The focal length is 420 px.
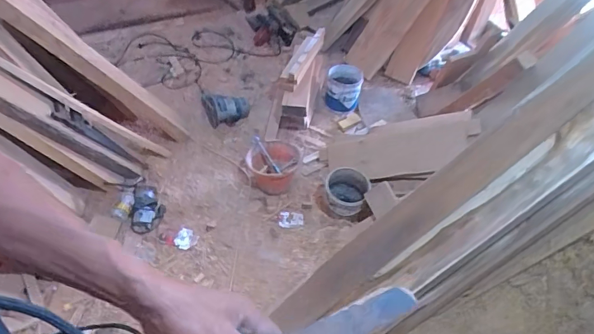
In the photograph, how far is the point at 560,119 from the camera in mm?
1123

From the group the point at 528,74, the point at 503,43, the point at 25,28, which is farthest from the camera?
the point at 503,43

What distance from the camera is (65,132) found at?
154.6cm

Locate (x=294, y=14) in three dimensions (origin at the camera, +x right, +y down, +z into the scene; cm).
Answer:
(-2.3, -96.1, 264.1)

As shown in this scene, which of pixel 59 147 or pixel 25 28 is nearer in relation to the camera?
pixel 25 28

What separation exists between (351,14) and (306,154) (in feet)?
2.756

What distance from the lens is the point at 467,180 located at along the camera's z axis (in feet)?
4.004

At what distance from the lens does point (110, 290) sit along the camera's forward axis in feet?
1.231

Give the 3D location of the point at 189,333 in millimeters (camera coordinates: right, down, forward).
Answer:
(-96, 147, 366)

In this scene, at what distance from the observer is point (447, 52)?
223.6cm

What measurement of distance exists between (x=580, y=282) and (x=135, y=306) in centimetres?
146.4

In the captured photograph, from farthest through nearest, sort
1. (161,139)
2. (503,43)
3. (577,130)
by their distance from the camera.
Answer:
1. (161,139)
2. (503,43)
3. (577,130)

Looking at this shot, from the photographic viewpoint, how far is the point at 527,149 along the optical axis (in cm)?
115.2

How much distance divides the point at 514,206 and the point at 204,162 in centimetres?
136.1

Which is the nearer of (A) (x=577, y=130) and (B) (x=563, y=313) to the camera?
(A) (x=577, y=130)

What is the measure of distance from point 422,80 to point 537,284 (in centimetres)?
118.8

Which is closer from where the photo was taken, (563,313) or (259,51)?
(563,313)

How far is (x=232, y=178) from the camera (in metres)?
1.941

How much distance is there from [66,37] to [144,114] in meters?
0.531

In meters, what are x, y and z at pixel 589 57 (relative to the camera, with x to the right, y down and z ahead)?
(0.744, -0.279, 1.114)

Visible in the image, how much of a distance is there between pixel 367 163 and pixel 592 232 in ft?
2.533

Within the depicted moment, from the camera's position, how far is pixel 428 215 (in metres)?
1.256

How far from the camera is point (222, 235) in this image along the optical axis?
1.707 metres
